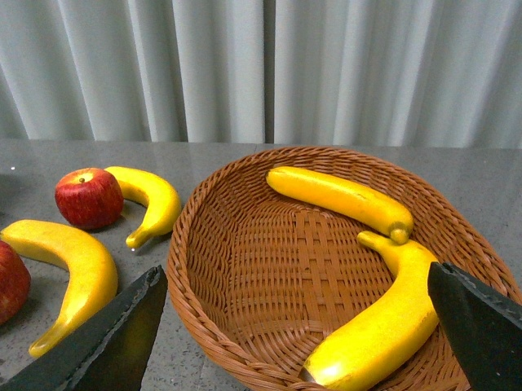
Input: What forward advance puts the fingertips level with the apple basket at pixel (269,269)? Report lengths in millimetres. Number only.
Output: 162
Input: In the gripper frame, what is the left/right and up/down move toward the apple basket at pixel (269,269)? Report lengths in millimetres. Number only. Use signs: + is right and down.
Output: (-1, 145)
